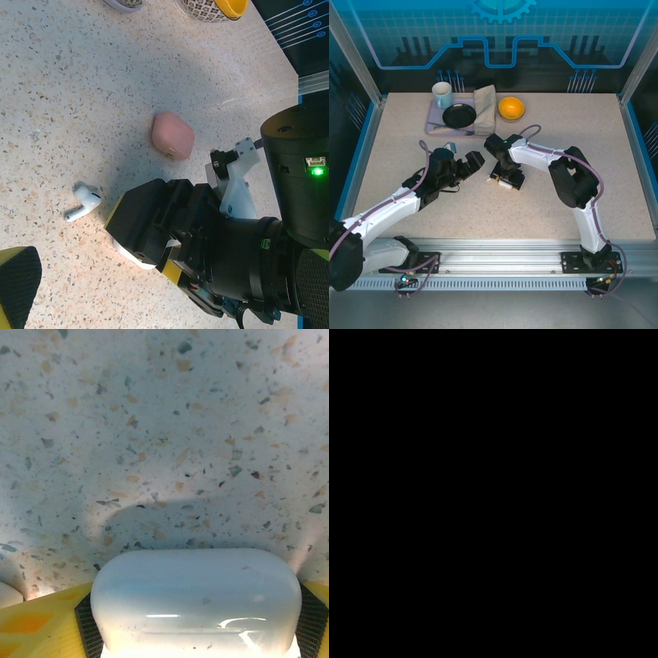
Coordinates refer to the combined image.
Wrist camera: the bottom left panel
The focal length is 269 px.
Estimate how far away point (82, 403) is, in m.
0.065
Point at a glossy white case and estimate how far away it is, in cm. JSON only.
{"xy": [195, 599], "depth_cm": 7.1}
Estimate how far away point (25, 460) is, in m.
0.072
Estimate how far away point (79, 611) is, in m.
0.072
